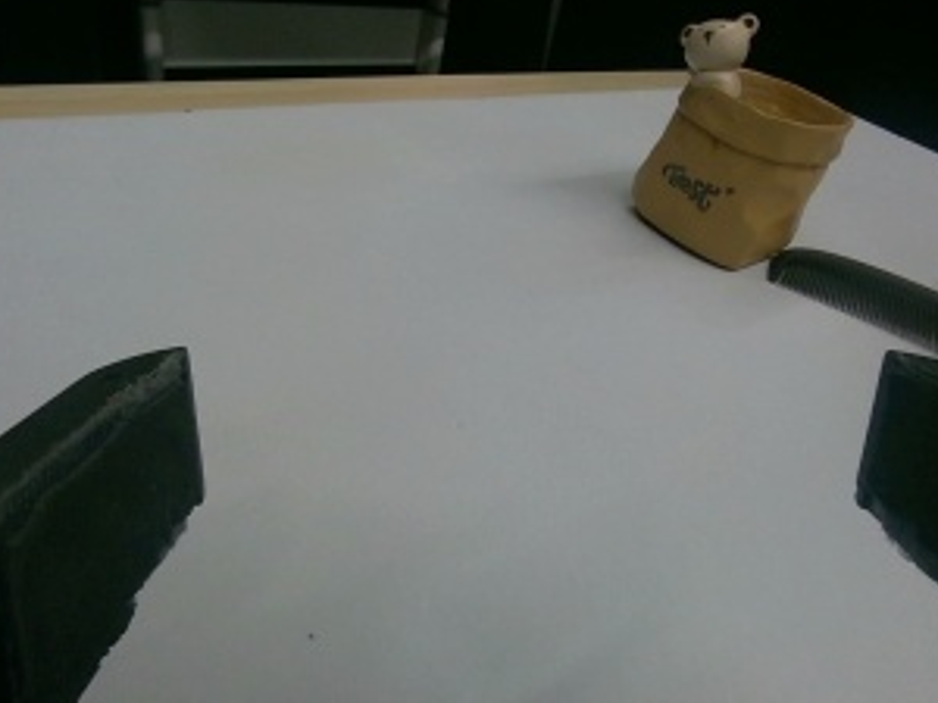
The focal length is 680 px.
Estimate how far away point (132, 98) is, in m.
0.375
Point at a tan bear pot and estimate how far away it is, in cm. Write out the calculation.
Pixel: (730, 176)
Endpoints: (667, 125), (804, 201)
Apparent span = sqrt((804 - 667)^2 + (201 - 125)^2) = 157 px
Physical span: about 7.4 cm
Depth = focal length * physical span / apparent span = 680 * 7.4 / 157 = 32.1 cm
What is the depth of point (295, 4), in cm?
163.0
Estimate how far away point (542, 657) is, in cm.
16.4
